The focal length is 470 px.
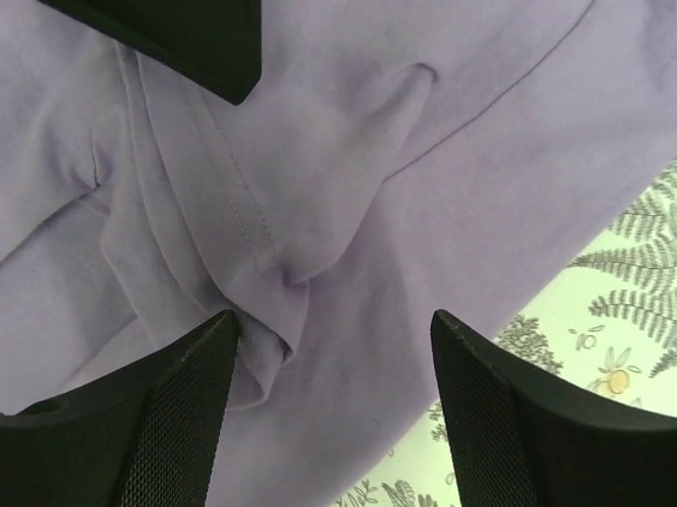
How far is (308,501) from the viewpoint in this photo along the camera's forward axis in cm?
18.4

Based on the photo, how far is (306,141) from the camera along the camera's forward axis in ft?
0.517

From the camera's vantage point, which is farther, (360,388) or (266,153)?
(360,388)

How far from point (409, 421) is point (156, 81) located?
0.508 ft

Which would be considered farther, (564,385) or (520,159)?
(520,159)

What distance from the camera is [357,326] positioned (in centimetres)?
18.2

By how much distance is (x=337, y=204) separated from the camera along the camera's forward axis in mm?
159

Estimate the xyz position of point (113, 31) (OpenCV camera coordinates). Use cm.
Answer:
(-4.6, -4.6, 9.6)

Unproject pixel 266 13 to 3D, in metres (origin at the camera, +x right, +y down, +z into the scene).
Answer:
(-0.025, -0.082, 0.161)

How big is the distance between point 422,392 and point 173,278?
0.106m

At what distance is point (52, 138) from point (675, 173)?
0.247 meters

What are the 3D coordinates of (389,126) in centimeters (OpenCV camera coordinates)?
(1.7, -4.4, 16.3)

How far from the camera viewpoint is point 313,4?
0.160 m

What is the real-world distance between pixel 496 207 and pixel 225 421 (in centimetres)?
13.4

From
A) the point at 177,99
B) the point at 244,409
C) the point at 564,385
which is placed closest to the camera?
the point at 564,385

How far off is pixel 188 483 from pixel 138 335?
78mm

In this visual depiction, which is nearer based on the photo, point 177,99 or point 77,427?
point 77,427

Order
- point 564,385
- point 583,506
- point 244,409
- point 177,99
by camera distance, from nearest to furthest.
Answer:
point 583,506, point 564,385, point 177,99, point 244,409

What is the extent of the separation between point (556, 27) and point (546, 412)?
6.81 inches

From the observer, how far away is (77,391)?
85 mm

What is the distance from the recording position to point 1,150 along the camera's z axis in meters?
0.155

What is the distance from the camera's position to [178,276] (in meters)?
0.150

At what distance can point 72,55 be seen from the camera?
0.512 ft
